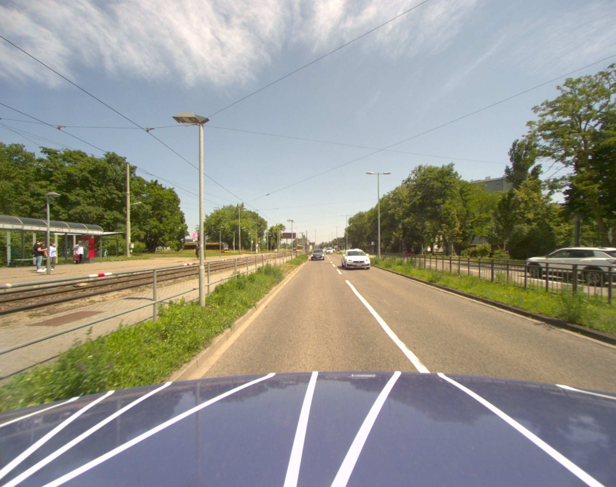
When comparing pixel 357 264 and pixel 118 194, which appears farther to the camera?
pixel 118 194

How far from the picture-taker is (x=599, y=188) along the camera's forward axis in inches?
713

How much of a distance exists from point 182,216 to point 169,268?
44490mm

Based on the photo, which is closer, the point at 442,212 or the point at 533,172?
the point at 442,212

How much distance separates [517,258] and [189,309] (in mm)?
31619

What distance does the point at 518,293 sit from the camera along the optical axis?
7.25 m

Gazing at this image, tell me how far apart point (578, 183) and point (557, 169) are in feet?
5.87

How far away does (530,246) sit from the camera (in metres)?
23.6

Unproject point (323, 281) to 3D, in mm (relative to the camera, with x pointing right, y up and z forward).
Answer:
(797, -1920, 12090)

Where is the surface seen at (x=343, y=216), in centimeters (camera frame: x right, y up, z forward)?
(783, 581, 5250)

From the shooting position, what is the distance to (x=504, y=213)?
21.6m

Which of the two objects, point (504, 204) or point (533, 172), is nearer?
point (504, 204)

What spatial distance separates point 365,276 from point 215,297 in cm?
957

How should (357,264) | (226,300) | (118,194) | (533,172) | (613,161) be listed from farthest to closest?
(533,172) → (118,194) → (613,161) → (357,264) → (226,300)

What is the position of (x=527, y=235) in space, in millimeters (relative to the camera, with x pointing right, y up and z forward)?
(22219, 727, 23985)

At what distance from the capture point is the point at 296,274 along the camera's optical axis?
15518 mm

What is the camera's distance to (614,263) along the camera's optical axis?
29.5 feet

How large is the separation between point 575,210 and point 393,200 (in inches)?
1839

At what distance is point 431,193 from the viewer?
39686 mm

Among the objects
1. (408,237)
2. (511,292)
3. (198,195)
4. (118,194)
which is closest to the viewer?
(198,195)

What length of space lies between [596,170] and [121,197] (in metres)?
55.9

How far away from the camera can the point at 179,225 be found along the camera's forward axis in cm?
4989

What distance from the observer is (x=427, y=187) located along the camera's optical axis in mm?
41158
